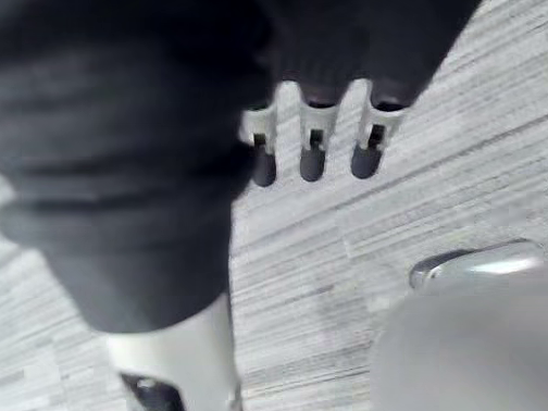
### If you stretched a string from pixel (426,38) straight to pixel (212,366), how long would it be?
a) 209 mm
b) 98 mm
b

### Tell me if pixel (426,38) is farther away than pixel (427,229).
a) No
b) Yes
a

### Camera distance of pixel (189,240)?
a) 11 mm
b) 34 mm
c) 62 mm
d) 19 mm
c

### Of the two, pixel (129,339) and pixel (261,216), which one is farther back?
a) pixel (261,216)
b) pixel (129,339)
a

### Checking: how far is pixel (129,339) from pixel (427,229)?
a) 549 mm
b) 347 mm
a

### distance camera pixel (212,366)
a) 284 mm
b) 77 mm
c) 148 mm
b

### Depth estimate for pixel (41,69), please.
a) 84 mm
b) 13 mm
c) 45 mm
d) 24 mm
c

